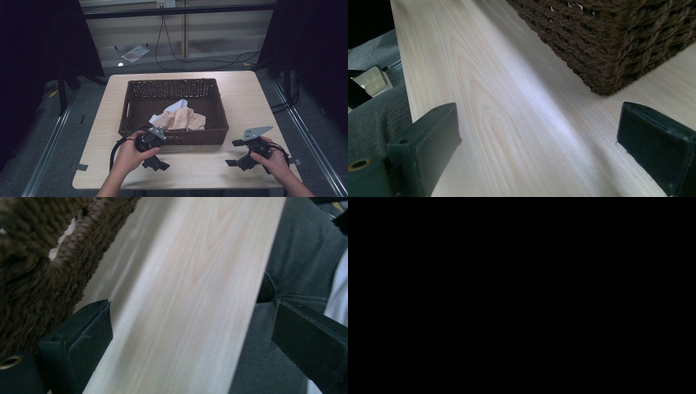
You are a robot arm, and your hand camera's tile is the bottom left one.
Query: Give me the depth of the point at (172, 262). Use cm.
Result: Its depth is about 18.0 cm.
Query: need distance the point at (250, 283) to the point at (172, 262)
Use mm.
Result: About 89 mm apart.
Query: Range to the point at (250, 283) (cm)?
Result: Estimated at 19.6 cm.
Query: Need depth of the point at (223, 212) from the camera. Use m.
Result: 0.206 m.
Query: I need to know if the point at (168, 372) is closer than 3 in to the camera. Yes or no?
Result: no
